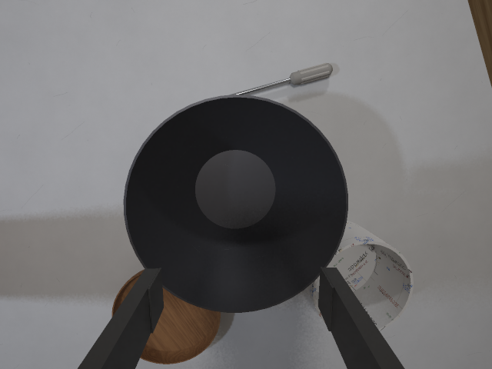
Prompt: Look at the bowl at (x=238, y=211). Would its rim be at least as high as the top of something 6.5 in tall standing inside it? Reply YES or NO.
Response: NO

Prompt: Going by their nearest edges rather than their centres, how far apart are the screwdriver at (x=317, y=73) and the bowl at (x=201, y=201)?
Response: 1.6 in

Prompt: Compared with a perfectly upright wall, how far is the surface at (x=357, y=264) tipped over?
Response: 90 deg

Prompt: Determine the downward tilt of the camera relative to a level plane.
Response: 79 deg

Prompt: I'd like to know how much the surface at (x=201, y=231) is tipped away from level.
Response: 60 deg

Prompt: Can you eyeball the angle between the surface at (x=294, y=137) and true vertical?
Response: 27 deg

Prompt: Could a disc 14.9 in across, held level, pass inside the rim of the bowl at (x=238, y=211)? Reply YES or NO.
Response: NO

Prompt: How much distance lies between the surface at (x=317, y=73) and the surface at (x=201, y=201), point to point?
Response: 7.1 in

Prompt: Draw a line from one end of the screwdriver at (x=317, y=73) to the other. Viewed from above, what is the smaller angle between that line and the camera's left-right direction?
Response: 15 deg

